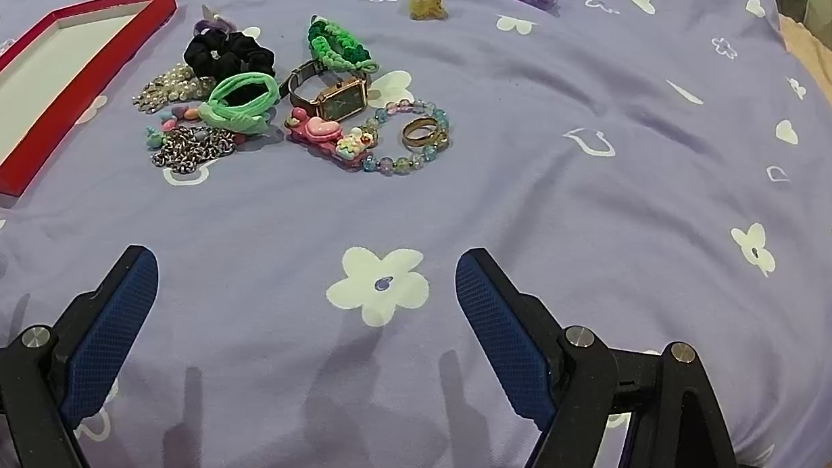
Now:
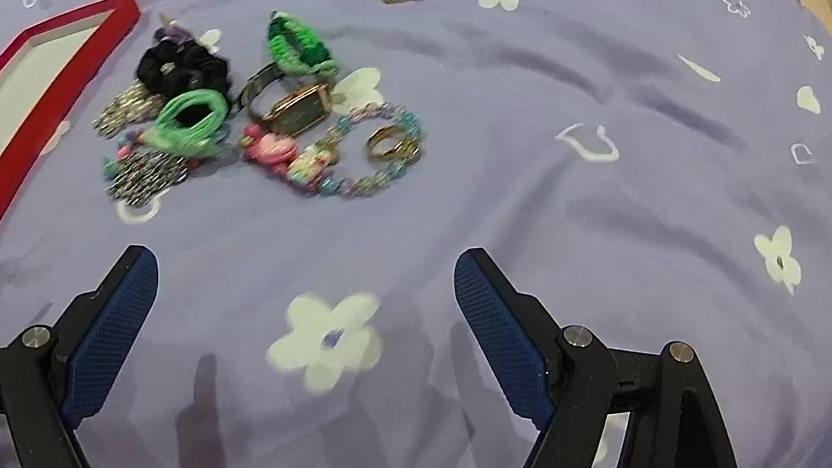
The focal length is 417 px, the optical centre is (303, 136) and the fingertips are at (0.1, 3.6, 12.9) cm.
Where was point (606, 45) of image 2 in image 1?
[605, 69]
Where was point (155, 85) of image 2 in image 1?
[203, 67]
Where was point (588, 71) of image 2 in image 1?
[588, 88]
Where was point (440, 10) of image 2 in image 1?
[461, 29]
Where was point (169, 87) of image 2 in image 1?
[219, 70]
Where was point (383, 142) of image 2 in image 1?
[416, 131]
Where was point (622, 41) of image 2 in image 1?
[619, 66]
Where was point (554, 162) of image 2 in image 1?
[562, 152]
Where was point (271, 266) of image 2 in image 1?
[321, 225]
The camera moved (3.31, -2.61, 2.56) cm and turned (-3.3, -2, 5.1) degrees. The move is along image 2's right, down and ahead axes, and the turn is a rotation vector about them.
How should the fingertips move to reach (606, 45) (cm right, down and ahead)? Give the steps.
Same point in image 1: (605, 69)
Lens distortion: too large to triangulate
Depth ~ 21.1 cm
Right of the camera ~ 19.5 cm
Down from the camera ~ -5.8 cm
From the fingertips = (right, down, depth) - fingertips = (19.5, -5.8, 21.1) - (0.1, 3.6, 12.9) = (19.4, -9.4, 8.2) cm
Between the fingers? no
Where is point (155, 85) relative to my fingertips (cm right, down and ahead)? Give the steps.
Same point in image 1: (203, 67)
Lens distortion: too large to triangulate
Depth ~ 26.8 cm
Right of the camera ~ -10.0 cm
Down from the camera ~ -3.5 cm
From the fingertips = (right, down, depth) - fingertips = (-10.0, -3.5, 26.8) - (0.1, 3.6, 12.9) = (-10.1, -7.1, 13.9) cm
Between the fingers? no
